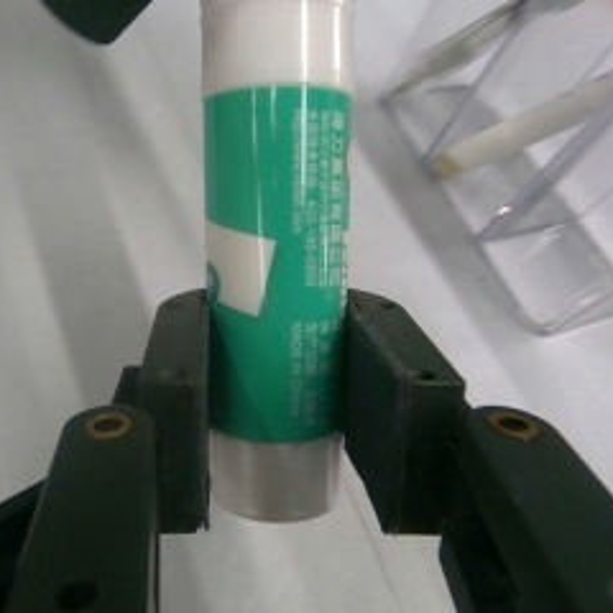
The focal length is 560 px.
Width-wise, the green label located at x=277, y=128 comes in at 2 centimetres.
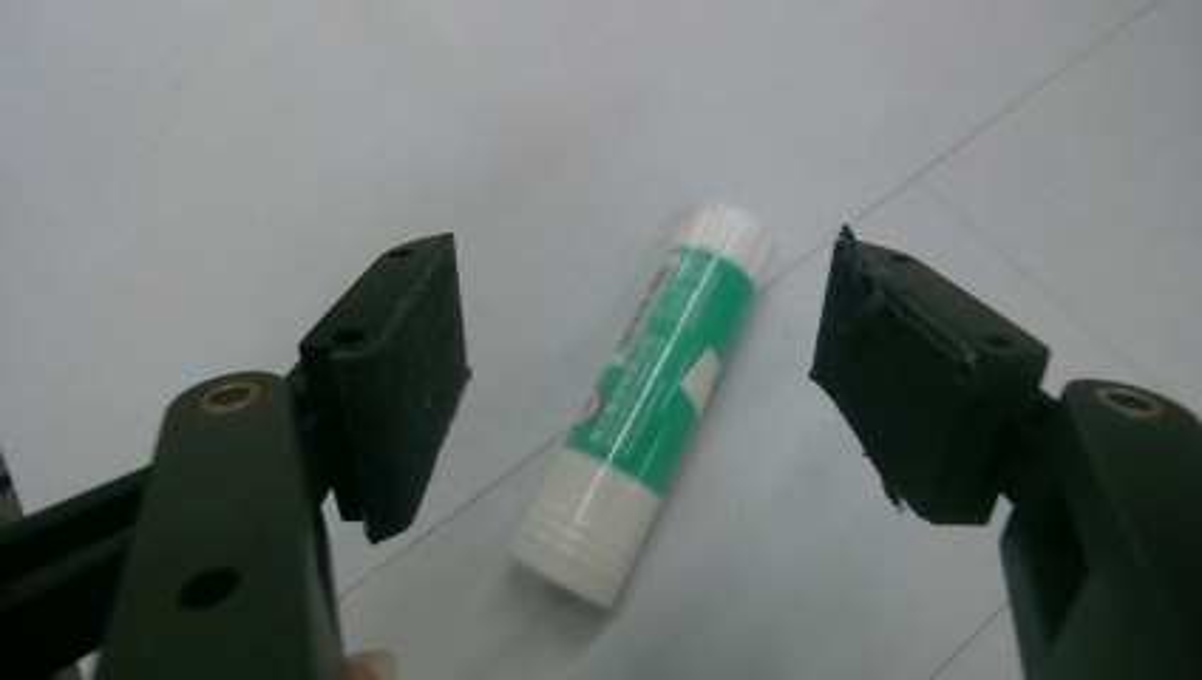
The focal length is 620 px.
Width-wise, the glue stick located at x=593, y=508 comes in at 2 centimetres.
